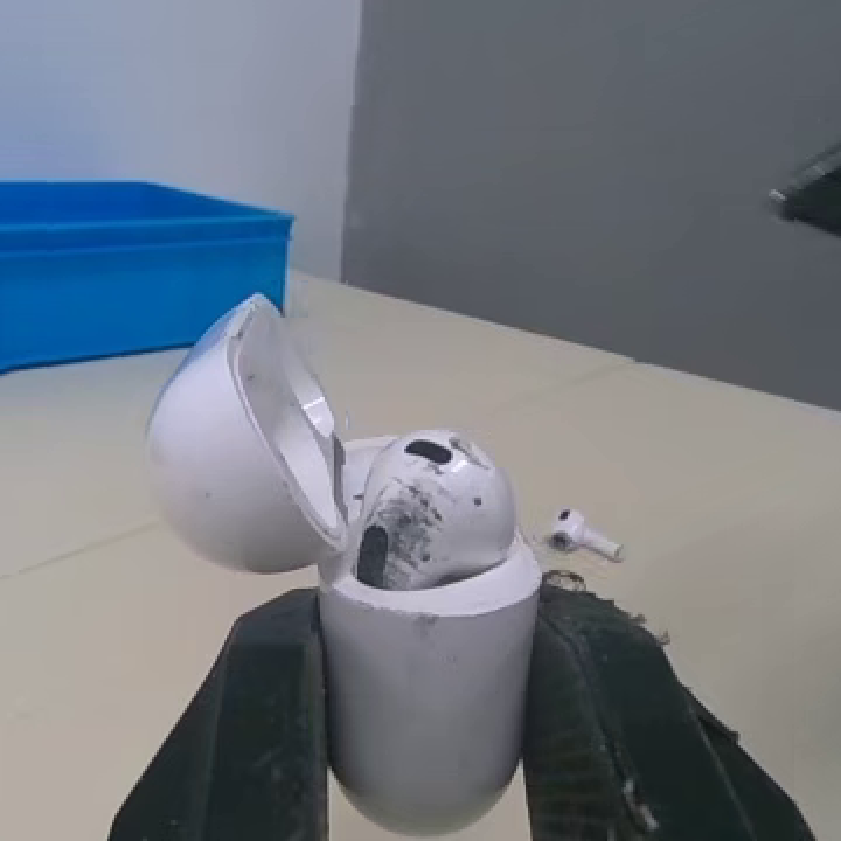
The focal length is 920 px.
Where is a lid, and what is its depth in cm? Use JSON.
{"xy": [244, 447], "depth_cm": 7.5}
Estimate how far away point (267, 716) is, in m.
0.07
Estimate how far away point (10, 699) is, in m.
0.26
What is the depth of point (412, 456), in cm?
8.1
